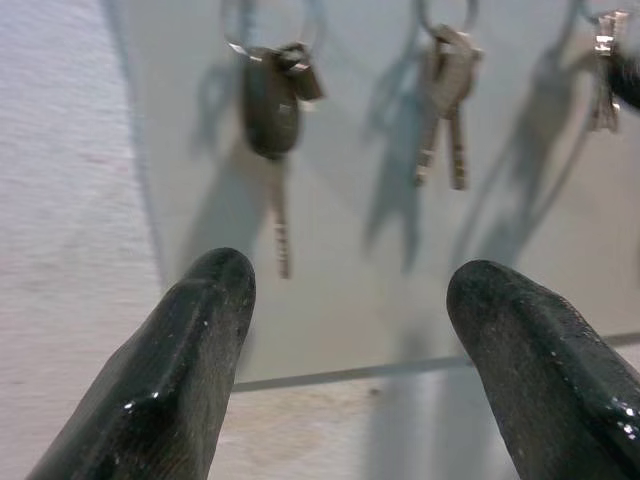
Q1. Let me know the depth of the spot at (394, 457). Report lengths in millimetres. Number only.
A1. 242

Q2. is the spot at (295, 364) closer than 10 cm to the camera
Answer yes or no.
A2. No.

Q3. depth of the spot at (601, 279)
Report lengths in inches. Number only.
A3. 8.4

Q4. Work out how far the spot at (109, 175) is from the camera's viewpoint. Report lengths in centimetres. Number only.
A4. 16.5

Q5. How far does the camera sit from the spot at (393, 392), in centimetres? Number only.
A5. 22.5

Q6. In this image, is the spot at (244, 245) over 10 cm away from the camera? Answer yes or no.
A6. Yes.

